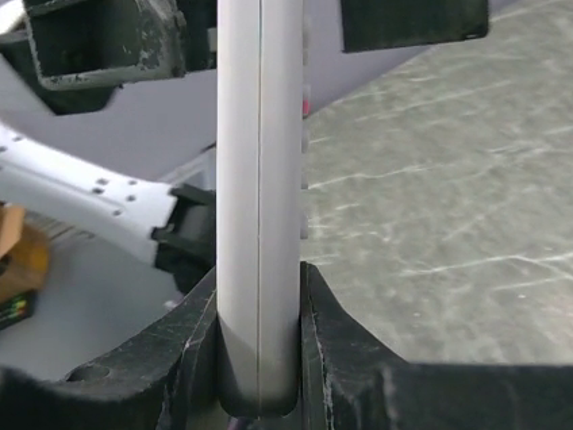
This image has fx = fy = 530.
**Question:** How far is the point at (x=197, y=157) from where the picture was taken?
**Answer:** That's 814 mm.

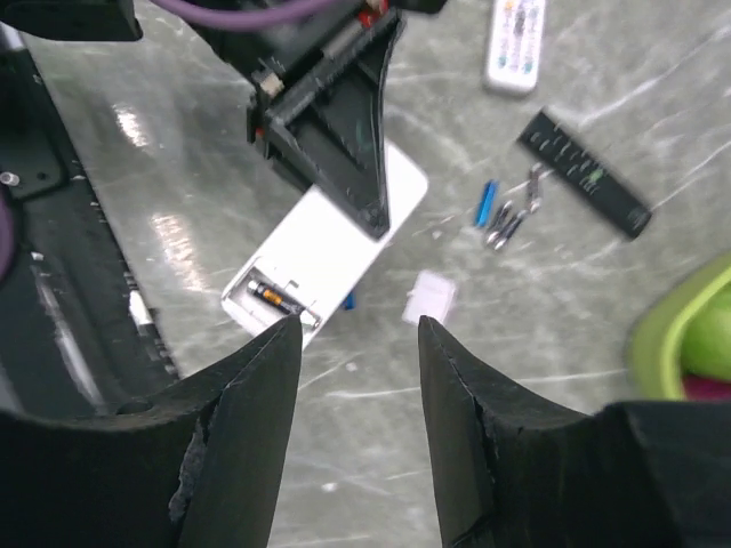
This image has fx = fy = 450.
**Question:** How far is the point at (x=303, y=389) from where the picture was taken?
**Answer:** That's 392 mm.

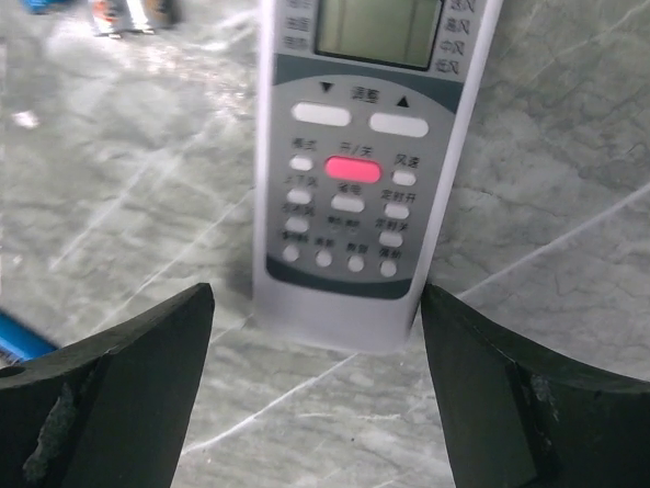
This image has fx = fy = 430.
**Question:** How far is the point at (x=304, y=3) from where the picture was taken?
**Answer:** That's 94 mm.

